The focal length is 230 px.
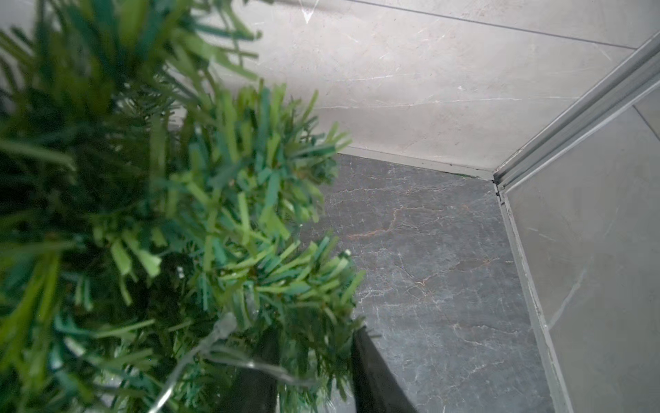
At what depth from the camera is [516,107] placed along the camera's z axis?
0.37 m

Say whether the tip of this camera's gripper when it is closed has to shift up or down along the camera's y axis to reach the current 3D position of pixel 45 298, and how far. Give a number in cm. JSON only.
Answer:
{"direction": "up", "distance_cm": 2.9}

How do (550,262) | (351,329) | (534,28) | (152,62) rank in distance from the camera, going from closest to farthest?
1. (152,62)
2. (351,329)
3. (534,28)
4. (550,262)

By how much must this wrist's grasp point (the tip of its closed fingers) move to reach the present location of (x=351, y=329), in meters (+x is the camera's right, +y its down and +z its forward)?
(0.012, -0.006, -0.006)

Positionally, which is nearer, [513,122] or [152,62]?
[152,62]

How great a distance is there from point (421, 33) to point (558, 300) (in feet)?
1.48

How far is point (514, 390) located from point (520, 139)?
372 mm

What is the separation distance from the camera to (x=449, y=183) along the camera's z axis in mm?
461

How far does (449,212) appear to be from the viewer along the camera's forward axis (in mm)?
429

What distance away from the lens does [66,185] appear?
6.1 cm

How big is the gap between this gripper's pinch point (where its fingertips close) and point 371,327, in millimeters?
269

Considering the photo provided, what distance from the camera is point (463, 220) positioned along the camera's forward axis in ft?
1.39

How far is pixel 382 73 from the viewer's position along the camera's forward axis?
354mm

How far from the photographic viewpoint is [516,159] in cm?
44.9

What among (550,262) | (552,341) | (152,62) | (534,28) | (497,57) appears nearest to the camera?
(152,62)

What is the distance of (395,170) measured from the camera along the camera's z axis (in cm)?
46.2

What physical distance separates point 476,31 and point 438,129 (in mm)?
149

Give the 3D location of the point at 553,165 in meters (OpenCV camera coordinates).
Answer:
(0.425, -0.069, 0.415)

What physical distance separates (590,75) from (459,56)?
0.588 ft

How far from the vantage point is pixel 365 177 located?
447 mm

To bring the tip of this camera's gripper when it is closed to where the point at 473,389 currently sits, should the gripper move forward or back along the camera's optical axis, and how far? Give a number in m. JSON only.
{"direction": "forward", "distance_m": 0.212}

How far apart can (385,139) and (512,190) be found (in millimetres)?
289

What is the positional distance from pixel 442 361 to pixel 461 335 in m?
0.05

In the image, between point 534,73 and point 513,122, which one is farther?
point 513,122

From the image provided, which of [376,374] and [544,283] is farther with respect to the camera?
[544,283]

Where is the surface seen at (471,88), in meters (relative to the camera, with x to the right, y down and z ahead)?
(0.236, -0.169, 0.353)

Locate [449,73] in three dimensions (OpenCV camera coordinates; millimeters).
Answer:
(194, -183, 340)
